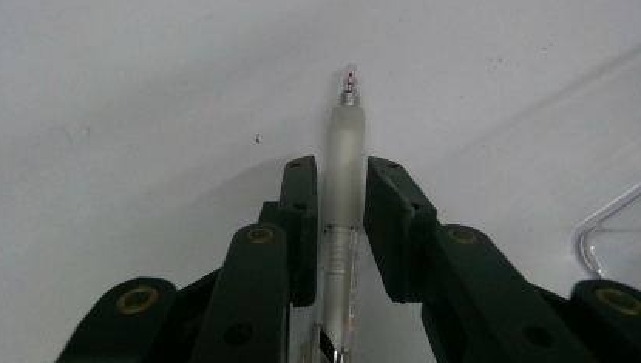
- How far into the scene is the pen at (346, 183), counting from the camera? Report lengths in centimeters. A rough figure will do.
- 10 cm.
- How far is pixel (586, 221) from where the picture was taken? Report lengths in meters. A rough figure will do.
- 0.12 m.
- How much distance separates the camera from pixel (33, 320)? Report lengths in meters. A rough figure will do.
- 0.10 m.
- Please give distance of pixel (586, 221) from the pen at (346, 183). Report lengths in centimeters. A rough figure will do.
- 9 cm.
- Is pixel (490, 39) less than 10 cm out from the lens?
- No.
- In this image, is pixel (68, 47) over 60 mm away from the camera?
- Yes.
